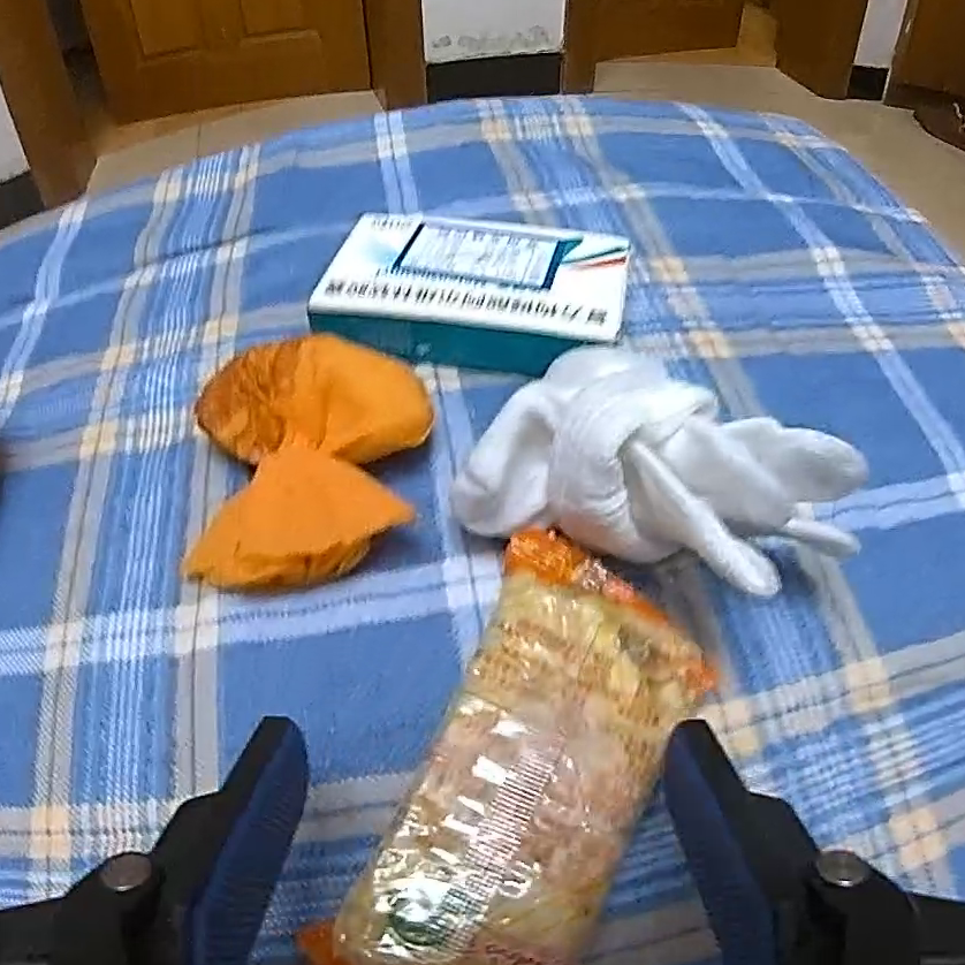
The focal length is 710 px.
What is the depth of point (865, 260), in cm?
23.5
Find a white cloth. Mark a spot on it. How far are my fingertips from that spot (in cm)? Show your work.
Where the fingertips would meet: at (491, 732), depth ≈ 13.1 cm
White cloth: at (607, 449), depth ≈ 13.2 cm
Forward = object depth - fingertip depth = 13.2 - 13.1 = 0.1 cm
Right of the fingertips ≈ 2.2 cm
Down from the fingertips ≈ -5.3 cm
Straight-line distance = sqrt(forward^2 + right^2 + down^2) = sqrt(0.1^2 + 2.2^2 + (-5.3)^2) = 5.7 cm
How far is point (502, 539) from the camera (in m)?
0.167
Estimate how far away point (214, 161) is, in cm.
27.5
